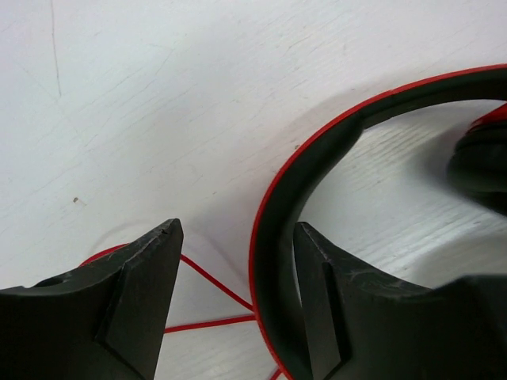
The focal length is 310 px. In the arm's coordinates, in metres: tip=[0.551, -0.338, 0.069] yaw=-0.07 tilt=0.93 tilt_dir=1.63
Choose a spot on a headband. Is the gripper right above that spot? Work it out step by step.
Headband: pixel (273, 237)
Spot straight below the gripper: (250, 223)
Error right in the picture ≈ 0.015 m
Error up in the picture ≈ -0.008 m
Picture right, in the arm's axes = (cos(yaw), sin(yaw)) = (cos(-0.07), sin(-0.07)) = (0.998, -0.070)
Picture up, in the arm's axes = (-sin(yaw), cos(yaw)) = (0.070, 0.998)
Move = error right × picture right + error up × picture up = 0.015 × (0.998, -0.070) + (-0.008) × (0.070, 0.998) = (0.014, -0.009) m
Goal = tip + move = (0.551, -0.338) + (0.014, -0.009) = (0.565, -0.347) m
Distance to move = √(0.014² + (-0.009)²) = 0.017 m
Lined up (within 0.02 m)? 0.017 < 0.02, so yes
